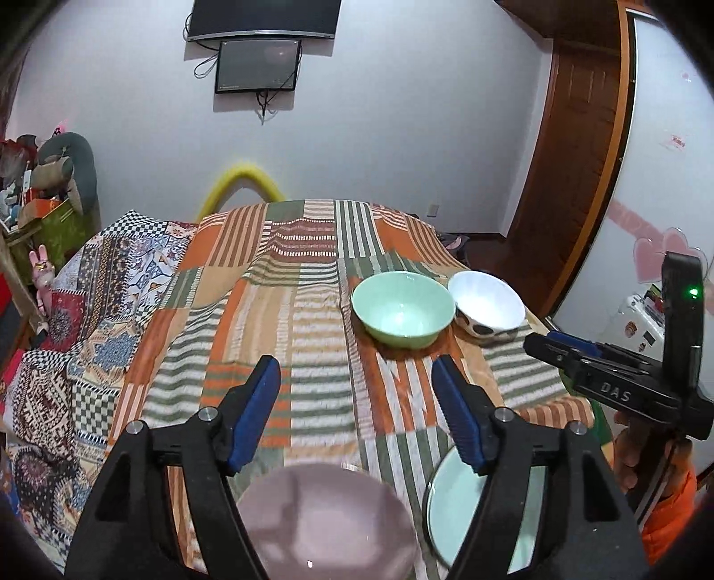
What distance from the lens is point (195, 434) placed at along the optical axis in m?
0.064

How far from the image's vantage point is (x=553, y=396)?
12.11 inches

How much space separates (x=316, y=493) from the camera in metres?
0.204

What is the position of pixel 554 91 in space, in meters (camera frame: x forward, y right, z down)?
(1.294, 1.528, -1.534)

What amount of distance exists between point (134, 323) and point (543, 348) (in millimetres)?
722

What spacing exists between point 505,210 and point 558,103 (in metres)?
1.114

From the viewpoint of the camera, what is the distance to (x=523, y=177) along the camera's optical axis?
1858mm

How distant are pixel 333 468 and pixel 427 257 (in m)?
0.552

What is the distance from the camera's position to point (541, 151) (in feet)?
5.281

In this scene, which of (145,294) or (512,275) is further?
(512,275)

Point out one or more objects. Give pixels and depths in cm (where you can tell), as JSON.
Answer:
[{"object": "pale green plate", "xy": [446, 504], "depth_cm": 20.0}, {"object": "patchwork blanket", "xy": [290, 312], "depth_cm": 41.0}, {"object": "white bowl", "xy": [486, 307], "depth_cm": 45.5}, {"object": "pink plate", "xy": [325, 522], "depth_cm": 19.5}, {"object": "mint-green bowl", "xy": [401, 307], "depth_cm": 42.0}, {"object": "orange sleeve", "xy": [665, 512]}]

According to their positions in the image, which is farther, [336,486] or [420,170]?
[420,170]

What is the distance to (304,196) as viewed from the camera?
4.870ft

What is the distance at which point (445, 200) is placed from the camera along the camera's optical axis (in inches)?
72.69

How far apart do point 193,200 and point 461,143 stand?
5.609 feet

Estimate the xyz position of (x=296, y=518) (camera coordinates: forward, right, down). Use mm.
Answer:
(195, -60, 227)

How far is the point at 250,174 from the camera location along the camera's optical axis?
1.271 meters

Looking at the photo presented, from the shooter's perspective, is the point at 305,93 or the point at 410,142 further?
the point at 410,142
